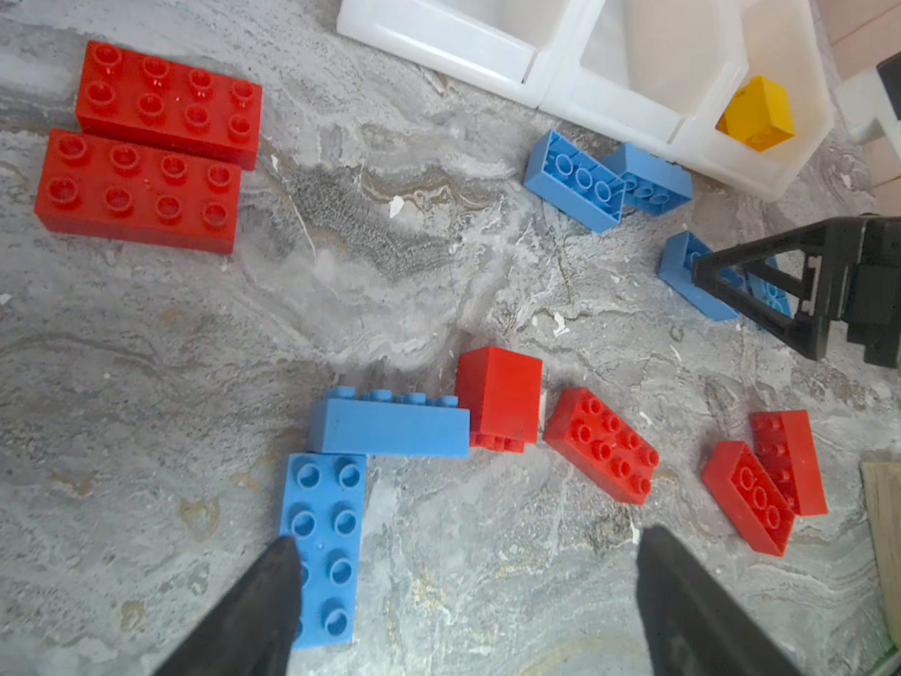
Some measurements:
In a mirrored copy of this image, which would be further right, the red lego at (150, 101) or the yellow lego at (755, 122)? The red lego
If the blue lego at (566, 175) were moved halfway toward the yellow lego at (755, 122), would it then be left of the yellow lego at (755, 122) in the camera's view? Yes
If a laser pointer's dot moved from the red lego at (150, 101) to the blue lego at (566, 175) on a screen displaying this picture, would it travel left or right? Right
